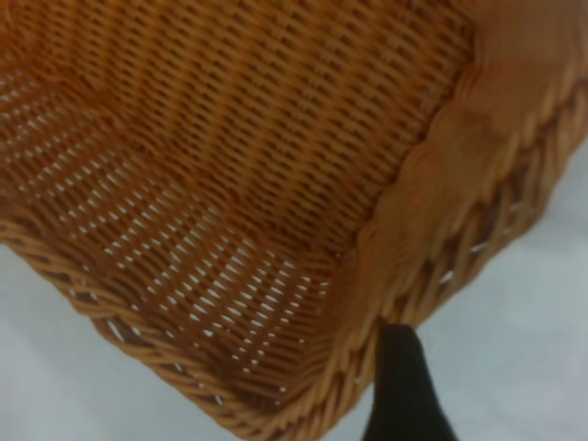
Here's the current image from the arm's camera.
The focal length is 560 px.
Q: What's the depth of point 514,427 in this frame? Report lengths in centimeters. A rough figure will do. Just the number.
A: 26
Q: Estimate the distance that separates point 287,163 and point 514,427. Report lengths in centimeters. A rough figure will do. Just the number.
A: 16
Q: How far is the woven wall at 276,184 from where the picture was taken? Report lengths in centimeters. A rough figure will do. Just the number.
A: 27
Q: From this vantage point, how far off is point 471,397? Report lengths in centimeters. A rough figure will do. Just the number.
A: 26
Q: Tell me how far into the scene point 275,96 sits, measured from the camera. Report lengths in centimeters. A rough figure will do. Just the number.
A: 25
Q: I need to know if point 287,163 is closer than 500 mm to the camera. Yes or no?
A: yes
